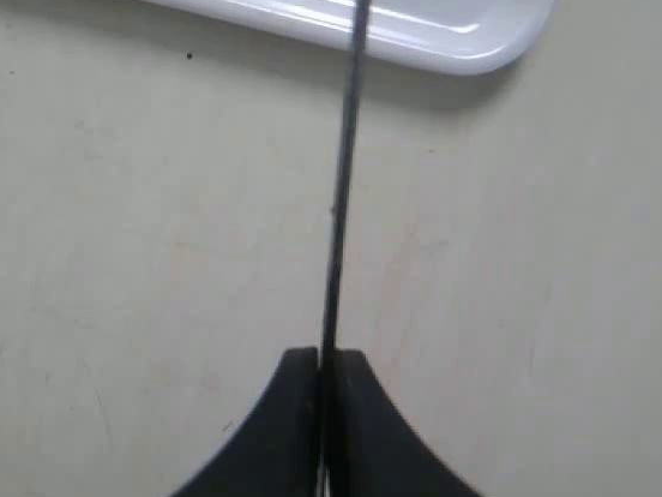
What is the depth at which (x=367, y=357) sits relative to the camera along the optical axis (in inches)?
8.80

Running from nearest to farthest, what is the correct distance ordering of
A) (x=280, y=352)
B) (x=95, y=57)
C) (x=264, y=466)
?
(x=264, y=466) < (x=95, y=57) < (x=280, y=352)

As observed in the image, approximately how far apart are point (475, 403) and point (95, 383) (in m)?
0.14

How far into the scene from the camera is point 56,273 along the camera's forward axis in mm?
204

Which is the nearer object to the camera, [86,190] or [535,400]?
[86,190]

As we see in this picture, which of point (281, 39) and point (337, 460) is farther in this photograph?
point (281, 39)

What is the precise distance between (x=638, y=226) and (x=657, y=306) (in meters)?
0.03

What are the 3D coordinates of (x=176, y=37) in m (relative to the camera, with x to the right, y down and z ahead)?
(-0.052, -0.072, 0.199)

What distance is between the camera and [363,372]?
0.10 metres

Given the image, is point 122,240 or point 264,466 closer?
point 264,466

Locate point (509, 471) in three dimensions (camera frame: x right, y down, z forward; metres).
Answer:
(0.070, 0.088, 0.238)

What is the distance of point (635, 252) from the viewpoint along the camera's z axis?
233mm

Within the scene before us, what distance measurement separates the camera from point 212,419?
21.8 cm

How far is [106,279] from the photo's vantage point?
0.21 m

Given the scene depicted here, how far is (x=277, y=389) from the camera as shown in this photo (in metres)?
0.10

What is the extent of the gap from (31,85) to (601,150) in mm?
204

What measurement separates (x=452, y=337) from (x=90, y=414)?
0.444 ft

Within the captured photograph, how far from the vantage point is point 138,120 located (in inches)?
7.92

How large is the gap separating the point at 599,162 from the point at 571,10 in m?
0.06

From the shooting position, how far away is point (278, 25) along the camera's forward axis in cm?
19.5

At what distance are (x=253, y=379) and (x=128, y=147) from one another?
0.09 meters

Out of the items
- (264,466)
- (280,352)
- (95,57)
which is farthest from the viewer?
(280,352)

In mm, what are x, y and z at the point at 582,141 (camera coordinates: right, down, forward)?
(94, -40, 224)
